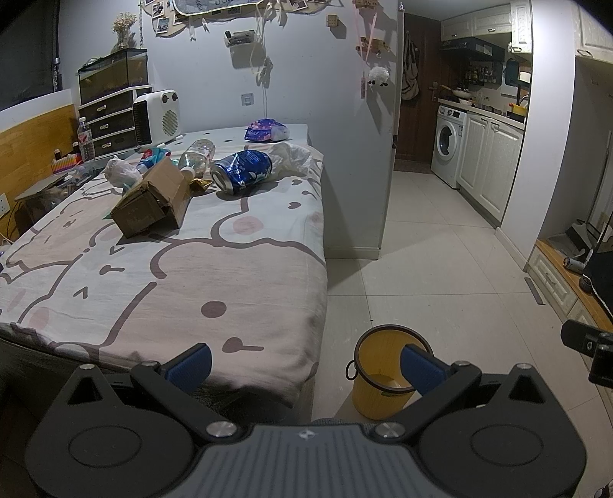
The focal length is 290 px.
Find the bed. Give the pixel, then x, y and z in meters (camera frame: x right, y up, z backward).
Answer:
(172, 276), at (-0.149, 0.004, -0.297)

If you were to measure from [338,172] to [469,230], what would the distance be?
4.164 feet

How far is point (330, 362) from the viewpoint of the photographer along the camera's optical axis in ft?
3.542

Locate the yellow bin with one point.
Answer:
[383, 377]

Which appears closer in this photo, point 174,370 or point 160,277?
point 174,370

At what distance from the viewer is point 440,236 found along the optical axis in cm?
181.1

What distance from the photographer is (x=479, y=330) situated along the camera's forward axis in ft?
3.828

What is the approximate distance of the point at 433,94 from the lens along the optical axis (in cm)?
257.2

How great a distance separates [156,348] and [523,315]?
1.657 m

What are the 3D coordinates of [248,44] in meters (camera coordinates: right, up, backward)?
(-0.245, 1.009, -0.898)

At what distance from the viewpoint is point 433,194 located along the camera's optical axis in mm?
2422

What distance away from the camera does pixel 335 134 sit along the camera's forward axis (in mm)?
1178

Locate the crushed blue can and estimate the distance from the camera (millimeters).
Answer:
[241,171], 458 millimeters

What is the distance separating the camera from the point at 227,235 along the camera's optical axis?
361 mm

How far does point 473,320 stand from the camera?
121.7 centimetres

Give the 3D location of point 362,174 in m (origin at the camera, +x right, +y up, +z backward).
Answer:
(0.274, 0.512, -1.299)

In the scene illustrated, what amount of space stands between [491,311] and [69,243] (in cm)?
165.9

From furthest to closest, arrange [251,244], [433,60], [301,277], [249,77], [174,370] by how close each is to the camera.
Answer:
[433,60] > [249,77] > [251,244] > [301,277] > [174,370]

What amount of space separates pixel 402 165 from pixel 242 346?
3.351m
